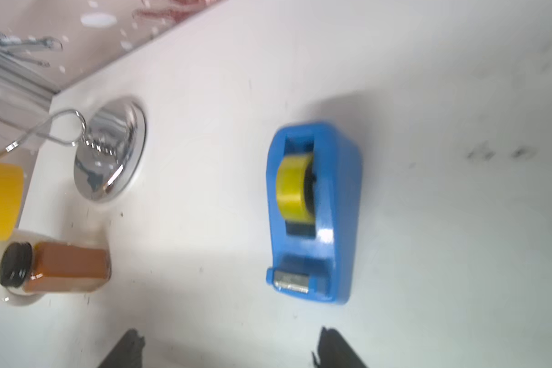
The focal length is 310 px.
Would you mind estimating how wide the yellow-green tape roll seen at (295, 168) is in m?
Around 0.023 m

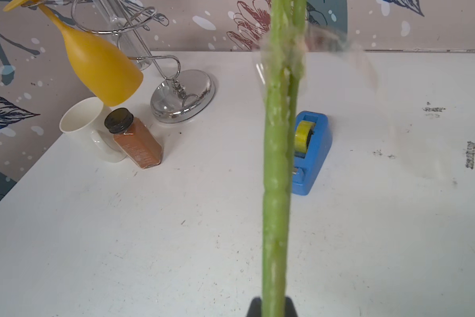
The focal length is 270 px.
Would you mind estimating how wide the brown spice jar seen at (134, 138) is in m?
Around 0.051 m

